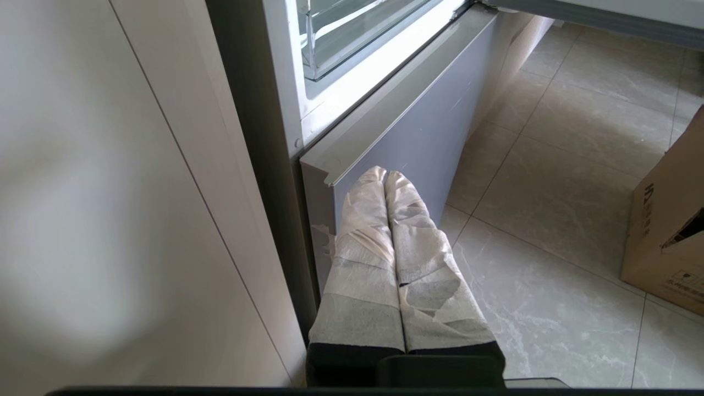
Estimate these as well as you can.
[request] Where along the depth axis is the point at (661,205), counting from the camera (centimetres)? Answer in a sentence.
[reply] Seen from the camera, the point at (661,205) lies at a depth of 118.1 cm.
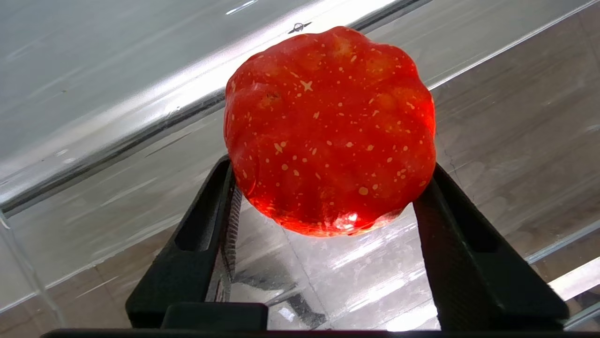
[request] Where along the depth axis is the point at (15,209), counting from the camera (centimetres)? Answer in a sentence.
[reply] Seen from the camera, the point at (15,209) lies at a depth of 23.7 cm.
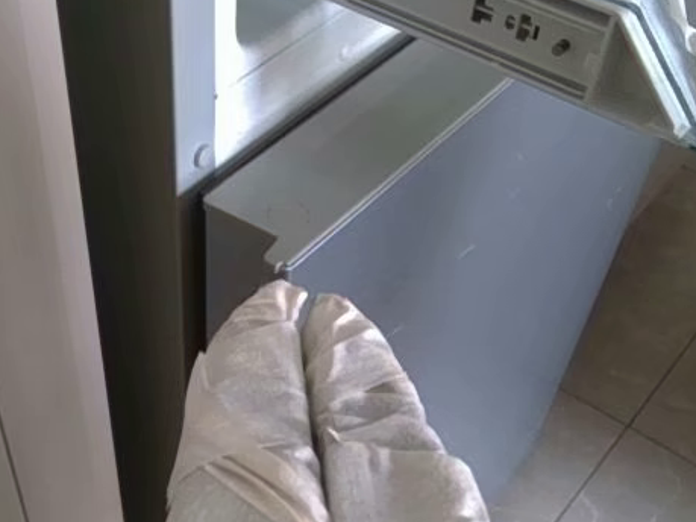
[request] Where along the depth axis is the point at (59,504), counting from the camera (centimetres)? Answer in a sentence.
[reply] Seen from the camera, the point at (59,504) lies at a depth of 50.5 cm.
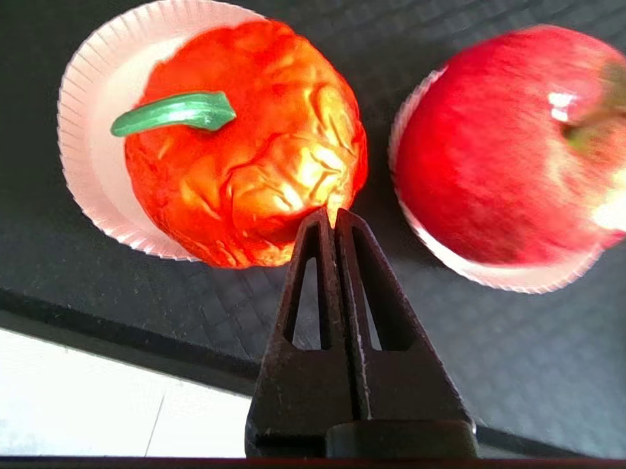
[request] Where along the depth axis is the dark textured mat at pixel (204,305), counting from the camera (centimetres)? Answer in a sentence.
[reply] Seen from the camera, the dark textured mat at pixel (204,305) lies at a depth of 17.1 cm.
